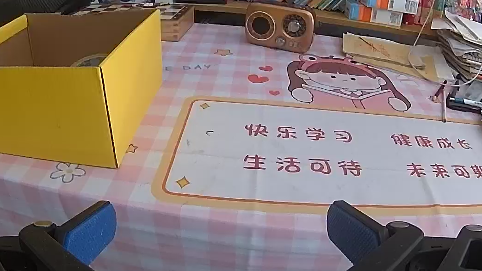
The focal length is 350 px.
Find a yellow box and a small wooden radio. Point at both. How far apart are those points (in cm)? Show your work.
Yellow box: at (18, 93), depth ≈ 31.6 cm
Small wooden radio: at (285, 27), depth ≈ 64.8 cm
Gap across the image ≈ 37.1 cm
Depth gap = 64.8 - 31.6 = 33.2 cm
Total distance = sqrt(gap across the image^2 + depth gap^2) = sqrt(37.1^2 + 33.2^2) = 49.8 cm
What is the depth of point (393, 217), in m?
0.307
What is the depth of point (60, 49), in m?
0.516
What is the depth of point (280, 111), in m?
0.474
